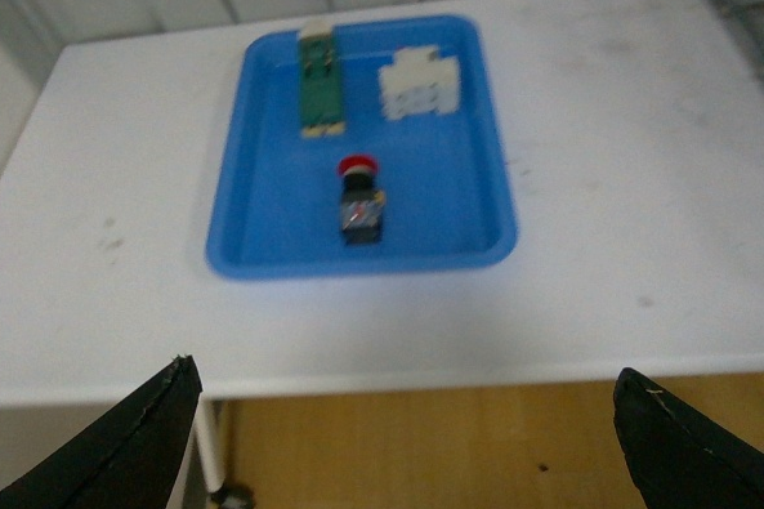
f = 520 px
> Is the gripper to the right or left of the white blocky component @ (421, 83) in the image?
left
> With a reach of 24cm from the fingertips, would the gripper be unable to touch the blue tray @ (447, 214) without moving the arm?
yes
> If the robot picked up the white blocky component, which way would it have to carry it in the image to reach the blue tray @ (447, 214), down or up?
down
